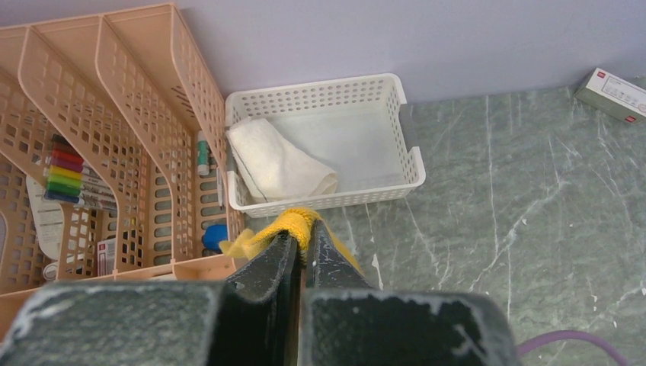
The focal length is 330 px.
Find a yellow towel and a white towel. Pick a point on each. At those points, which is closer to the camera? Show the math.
Yellow towel: at (295, 221), depth ≈ 12.8 cm
White towel: at (283, 175), depth ≈ 51.7 cm
Comparison: 12.8 < 51.7
Closer to the camera: yellow towel
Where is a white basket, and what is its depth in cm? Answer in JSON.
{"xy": [335, 116], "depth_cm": 62.3}
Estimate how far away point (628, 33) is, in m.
0.539
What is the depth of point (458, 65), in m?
0.564
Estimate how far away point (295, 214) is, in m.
0.139
